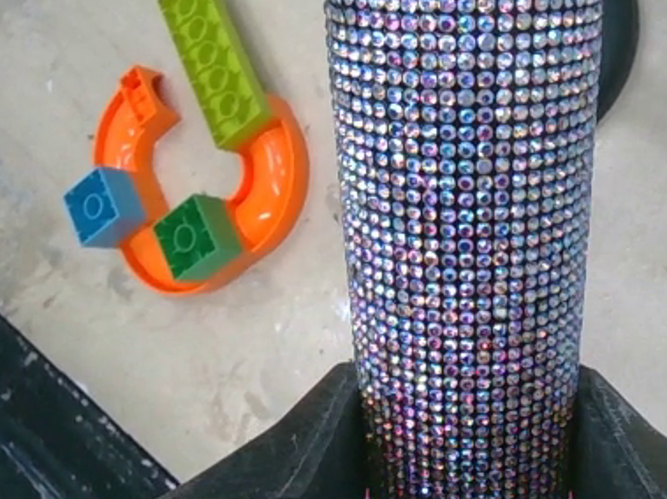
**Question:** Is the surface at (409, 174) set back farther from the camera than the surface at (129, 334)?
**Answer:** No.

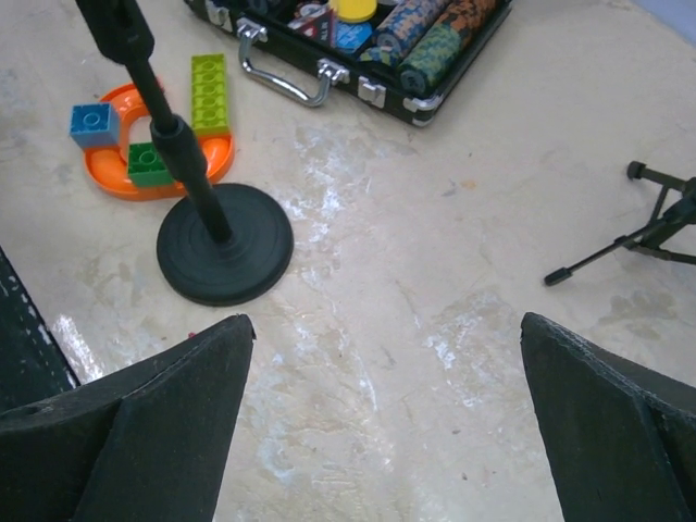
**Question:** Is the surface at (620, 443) set back farther from the camera than the surface at (611, 127)?
**Answer:** No.

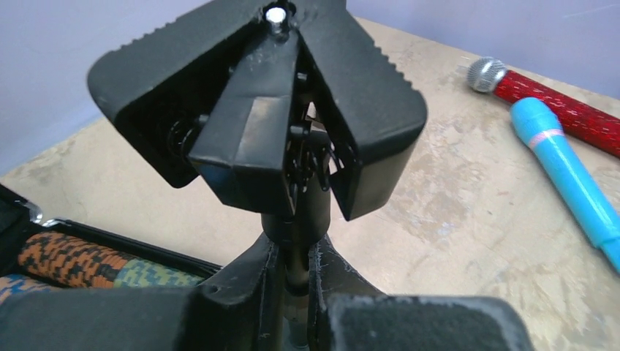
**Question:** Is the surface at (61, 241) set back farther from the camera than the surface at (479, 232)?
**Answer:** No.

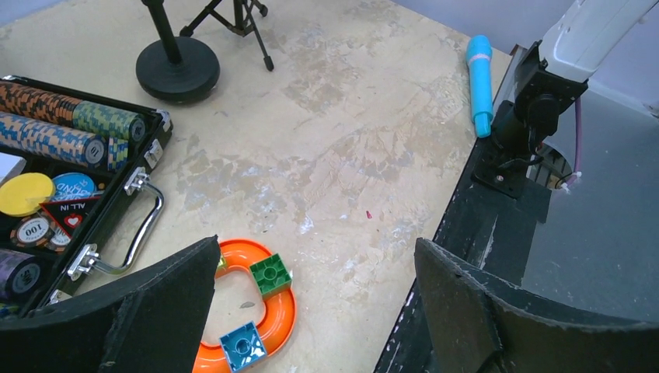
**Question:** Is the surface at (92, 300) set back farther from the camera than the surface at (583, 248)?
**Answer:** No.

